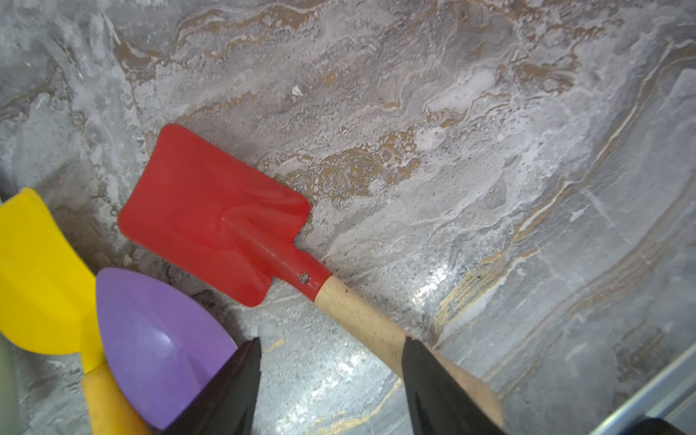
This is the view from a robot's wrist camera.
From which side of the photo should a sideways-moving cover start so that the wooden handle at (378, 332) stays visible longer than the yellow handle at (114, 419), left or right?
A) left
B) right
A) left
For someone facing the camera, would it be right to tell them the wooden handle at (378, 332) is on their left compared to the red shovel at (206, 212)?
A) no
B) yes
B) yes
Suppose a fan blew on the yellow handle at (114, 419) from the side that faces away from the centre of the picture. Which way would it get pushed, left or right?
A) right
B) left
A) right
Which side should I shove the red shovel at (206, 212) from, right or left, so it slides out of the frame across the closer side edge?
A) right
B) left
A) right
